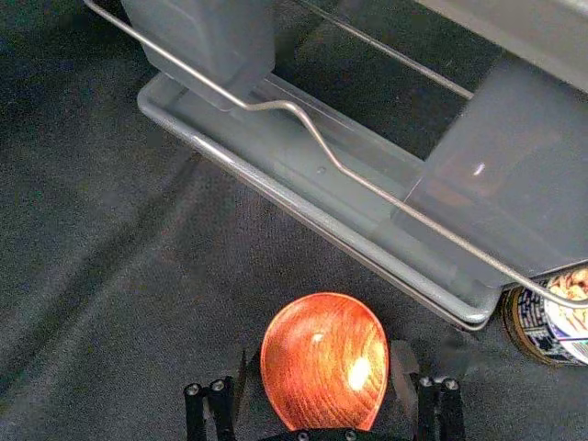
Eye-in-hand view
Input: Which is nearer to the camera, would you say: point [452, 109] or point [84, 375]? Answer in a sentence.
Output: Point [452, 109] and point [84, 375] differ in depth, and the closer of them is point [84, 375].
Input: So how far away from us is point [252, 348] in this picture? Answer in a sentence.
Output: The estimated depth of point [252, 348] from the camera is 193 millimeters.
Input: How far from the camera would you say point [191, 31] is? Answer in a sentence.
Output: From where the picture was taken, point [191, 31] is about 146 millimeters away.
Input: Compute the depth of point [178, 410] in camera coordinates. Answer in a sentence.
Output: The camera is separated from point [178, 410] by 182 millimeters.
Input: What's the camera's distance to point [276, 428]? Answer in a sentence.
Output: From the lens, point [276, 428] is about 181 millimeters away.
